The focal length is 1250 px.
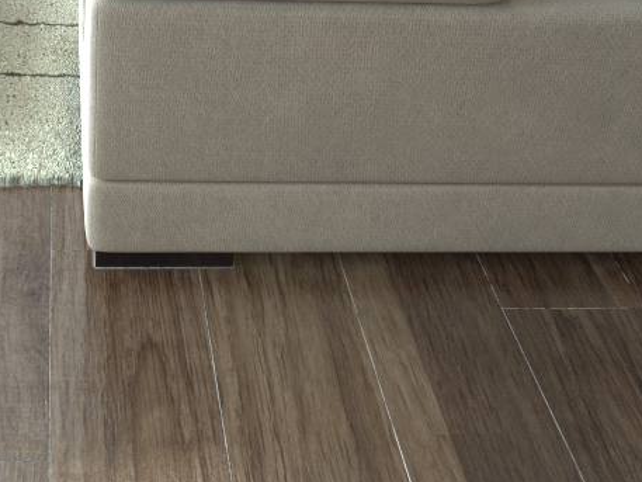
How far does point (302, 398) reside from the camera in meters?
2.25

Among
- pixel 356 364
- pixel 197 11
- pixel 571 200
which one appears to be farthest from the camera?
pixel 571 200

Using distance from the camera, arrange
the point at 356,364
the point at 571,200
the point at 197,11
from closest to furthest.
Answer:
the point at 197,11
the point at 356,364
the point at 571,200

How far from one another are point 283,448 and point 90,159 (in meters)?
0.66

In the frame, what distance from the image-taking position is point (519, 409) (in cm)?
230

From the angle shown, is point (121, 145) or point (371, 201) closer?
point (121, 145)

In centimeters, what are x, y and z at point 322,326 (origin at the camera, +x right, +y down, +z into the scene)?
(0, 17, 243)

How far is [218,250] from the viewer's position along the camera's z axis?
250cm

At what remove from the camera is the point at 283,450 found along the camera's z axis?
7.01 feet

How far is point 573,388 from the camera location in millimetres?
2372

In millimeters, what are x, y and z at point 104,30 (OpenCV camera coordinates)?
(-383, -374, 2179)

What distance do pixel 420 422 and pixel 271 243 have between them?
496mm

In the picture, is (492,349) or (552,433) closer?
(552,433)

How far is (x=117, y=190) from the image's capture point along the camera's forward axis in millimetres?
2374

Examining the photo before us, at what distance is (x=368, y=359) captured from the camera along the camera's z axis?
237 cm

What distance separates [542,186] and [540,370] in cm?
39

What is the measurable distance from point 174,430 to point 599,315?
93 cm

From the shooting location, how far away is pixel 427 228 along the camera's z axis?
2.55 m

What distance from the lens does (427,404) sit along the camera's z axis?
2282 millimetres

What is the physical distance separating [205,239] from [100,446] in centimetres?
54

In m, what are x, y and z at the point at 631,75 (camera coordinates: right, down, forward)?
(0.58, -0.31, 2.42)

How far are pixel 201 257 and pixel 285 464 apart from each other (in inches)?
22.4

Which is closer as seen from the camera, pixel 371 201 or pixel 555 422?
pixel 555 422
